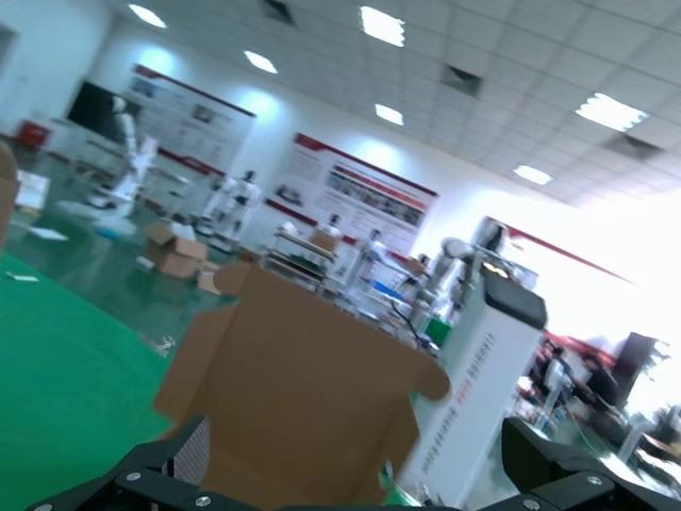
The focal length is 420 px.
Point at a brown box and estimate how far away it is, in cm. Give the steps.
Pixel: (308, 394)
Edge pixels: (180, 348), (402, 468)
Span in the image = sqrt((402 - 180)**2 + (468 - 348)**2) = 252 px
True span ~ 28.8 cm
Distance from the camera = focal length * true span / span in the image = 420 * 28.8 / 252 = 48.0 cm
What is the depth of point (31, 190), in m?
3.74
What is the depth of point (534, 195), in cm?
630.2
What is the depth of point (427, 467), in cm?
167.3
